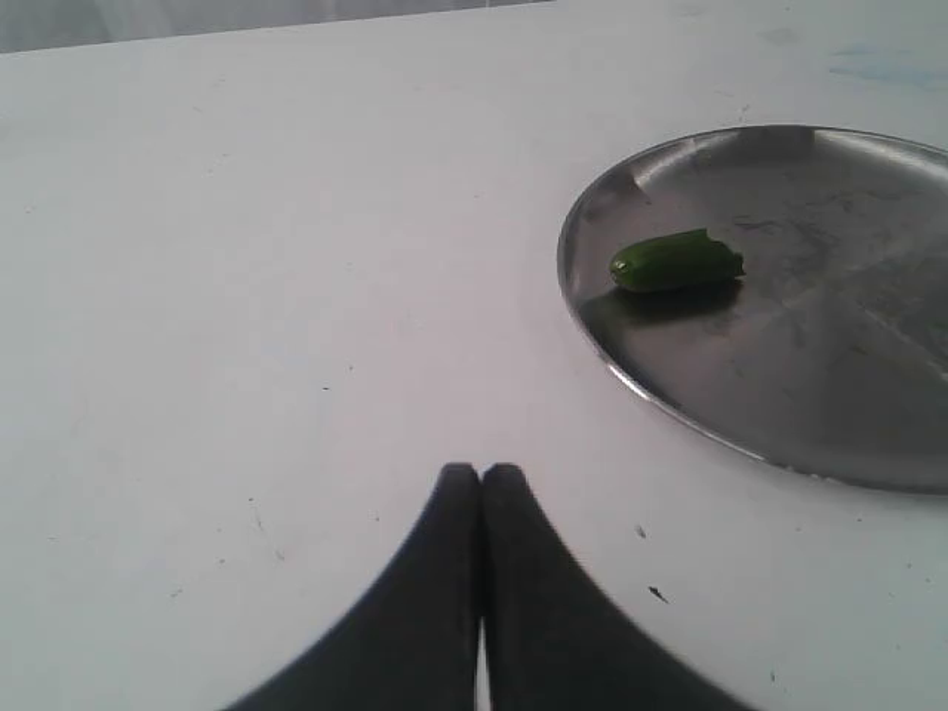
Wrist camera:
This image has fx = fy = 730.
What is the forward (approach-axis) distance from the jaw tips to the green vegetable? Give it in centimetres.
22.9 centimeters
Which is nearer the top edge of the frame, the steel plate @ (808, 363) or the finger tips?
the steel plate @ (808, 363)
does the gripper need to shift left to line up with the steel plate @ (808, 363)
nope
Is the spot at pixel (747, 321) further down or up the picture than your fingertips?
up
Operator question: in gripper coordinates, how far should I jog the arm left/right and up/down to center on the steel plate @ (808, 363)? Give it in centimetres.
14.1 centimeters to the right, 5.4 centimeters down
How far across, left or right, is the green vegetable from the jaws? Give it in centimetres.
9.5 centimeters to the right
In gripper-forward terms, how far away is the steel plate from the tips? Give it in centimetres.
18.4 centimeters
